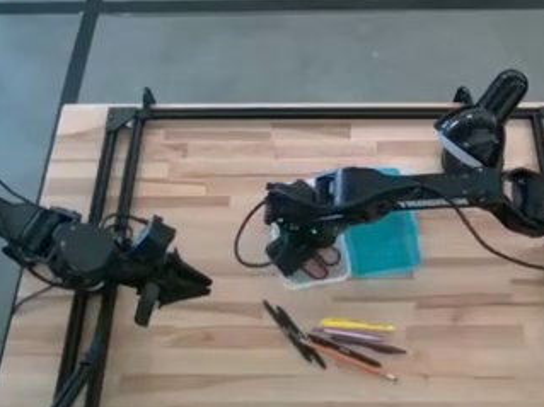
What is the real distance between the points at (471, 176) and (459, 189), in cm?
2.5
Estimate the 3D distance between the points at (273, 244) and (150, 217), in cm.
19.4
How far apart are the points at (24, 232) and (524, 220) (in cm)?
67.9
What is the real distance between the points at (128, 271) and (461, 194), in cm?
48.0
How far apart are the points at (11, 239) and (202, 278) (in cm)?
27.0
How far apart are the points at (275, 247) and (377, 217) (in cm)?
20.0
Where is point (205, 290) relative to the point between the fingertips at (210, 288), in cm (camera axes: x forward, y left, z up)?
-1.7, 0.4, 0.0
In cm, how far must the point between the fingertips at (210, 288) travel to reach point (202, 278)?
2.1
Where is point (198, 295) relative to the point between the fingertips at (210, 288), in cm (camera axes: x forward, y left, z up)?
-1.6, 1.5, -0.7
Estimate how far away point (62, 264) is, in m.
0.90
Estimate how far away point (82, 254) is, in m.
0.70
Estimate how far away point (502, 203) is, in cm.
69.9
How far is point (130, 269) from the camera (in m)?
0.78
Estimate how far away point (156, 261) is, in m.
0.84
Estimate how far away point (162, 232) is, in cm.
78.0
